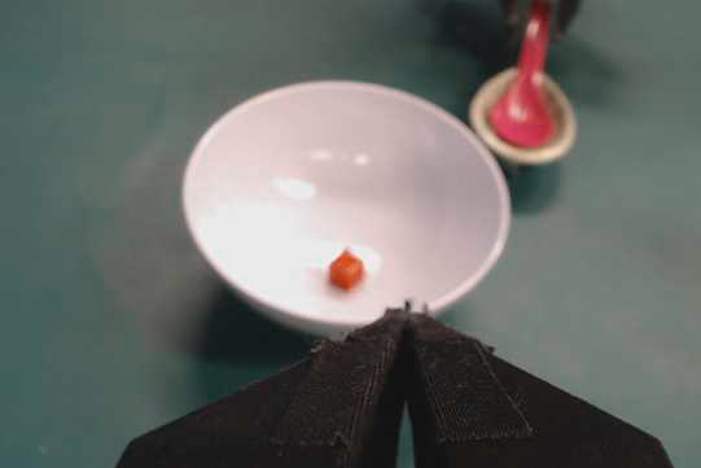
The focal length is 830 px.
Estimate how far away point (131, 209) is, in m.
0.321
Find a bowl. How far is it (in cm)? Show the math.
Location: (235, 170)
Endpoints: (193, 237), (499, 167)
Size in the image = √((499 − 193)² + (237 − 167)²) = 314 px
Real size ≈ 11.3 cm
Distance from the camera = focal length × real size ÷ size in the image = 830 × 11.3 ÷ 314 = 29.9 cm
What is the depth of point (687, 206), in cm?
36.5
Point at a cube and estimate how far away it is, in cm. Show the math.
Location: (346, 271)
Endpoints: (333, 286), (360, 259)
Size in the image = √((360 − 333)² + (286 − 259)²) = 38 px
Real size ≈ 1.4 cm
Distance from the camera = focal length × real size ÷ size in the image = 830 × 1.4 ÷ 38 = 30.6 cm
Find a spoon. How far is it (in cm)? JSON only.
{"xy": [525, 97], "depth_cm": 36.2}
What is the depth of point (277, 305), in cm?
24.0
